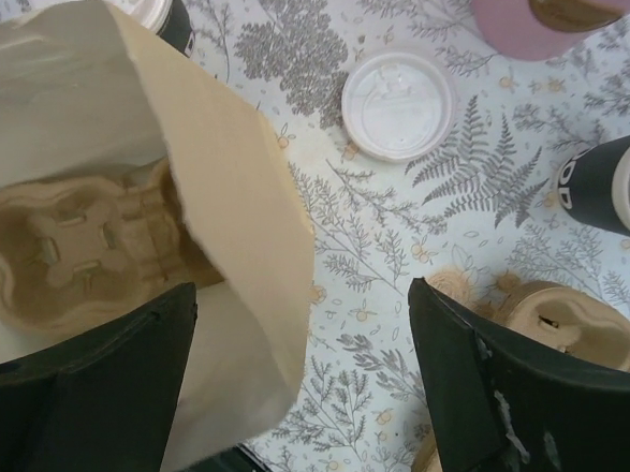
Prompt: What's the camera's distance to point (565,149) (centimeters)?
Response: 36.4 cm

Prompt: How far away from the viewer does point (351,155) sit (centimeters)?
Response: 36.8 cm

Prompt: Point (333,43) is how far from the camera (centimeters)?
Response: 35.8 cm

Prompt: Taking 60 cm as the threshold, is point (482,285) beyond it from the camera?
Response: No

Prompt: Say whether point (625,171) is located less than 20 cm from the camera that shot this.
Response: No

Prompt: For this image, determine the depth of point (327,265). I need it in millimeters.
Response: 378 mm

